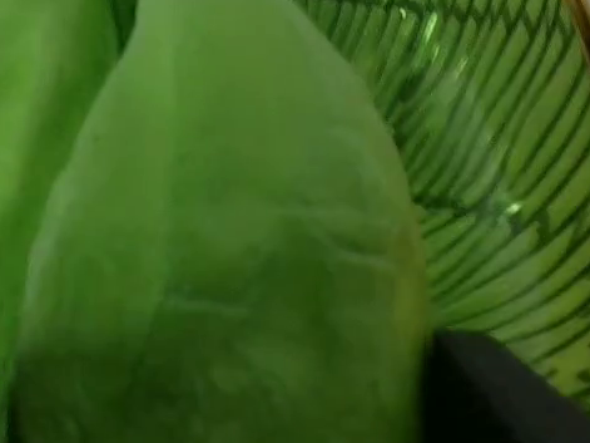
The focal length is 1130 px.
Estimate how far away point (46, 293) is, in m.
0.107
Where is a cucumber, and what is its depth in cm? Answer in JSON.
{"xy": [226, 329], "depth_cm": 10.0}
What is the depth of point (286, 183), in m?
0.106
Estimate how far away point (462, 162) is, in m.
0.222
